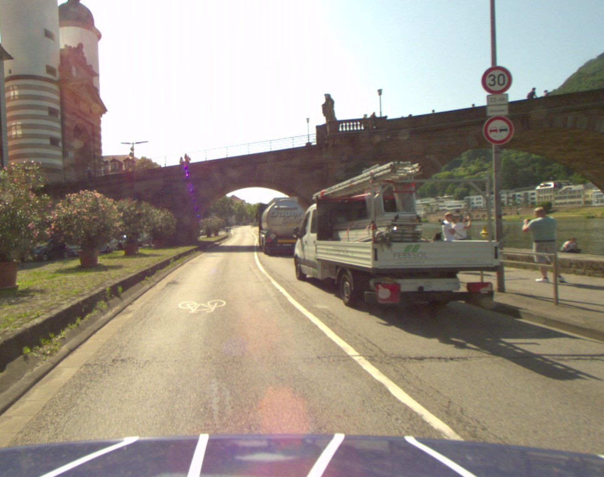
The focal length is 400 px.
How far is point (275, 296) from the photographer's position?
1020 cm

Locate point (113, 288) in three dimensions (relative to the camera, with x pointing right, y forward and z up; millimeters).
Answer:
(-4301, 8354, -1155)

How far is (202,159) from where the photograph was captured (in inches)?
1295

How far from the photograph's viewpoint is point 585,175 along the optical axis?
43945 millimetres

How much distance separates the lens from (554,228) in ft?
34.6

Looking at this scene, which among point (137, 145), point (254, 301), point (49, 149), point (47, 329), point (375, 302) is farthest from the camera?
point (49, 149)

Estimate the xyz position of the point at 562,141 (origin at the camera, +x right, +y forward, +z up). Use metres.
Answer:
(20.28, 39.01, 7.98)

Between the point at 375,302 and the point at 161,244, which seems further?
the point at 161,244

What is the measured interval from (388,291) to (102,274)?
8722 millimetres

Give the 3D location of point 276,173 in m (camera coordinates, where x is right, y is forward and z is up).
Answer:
(-2.46, 33.68, 5.44)

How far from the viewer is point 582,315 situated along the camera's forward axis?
26.6 feet

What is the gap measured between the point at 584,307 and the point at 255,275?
9333mm

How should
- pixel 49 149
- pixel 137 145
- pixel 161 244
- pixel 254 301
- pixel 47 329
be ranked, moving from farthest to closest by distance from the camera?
pixel 49 149 > pixel 161 244 > pixel 137 145 > pixel 254 301 > pixel 47 329

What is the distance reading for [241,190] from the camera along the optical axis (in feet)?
130

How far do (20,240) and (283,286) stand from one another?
7293 mm

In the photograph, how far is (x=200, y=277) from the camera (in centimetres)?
1385

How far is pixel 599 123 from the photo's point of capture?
35480 millimetres

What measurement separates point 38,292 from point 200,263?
12290 millimetres

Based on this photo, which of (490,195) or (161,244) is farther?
(161,244)

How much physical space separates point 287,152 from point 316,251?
24.2 m

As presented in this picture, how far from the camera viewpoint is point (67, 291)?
795 centimetres

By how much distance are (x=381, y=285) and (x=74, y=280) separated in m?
8.23
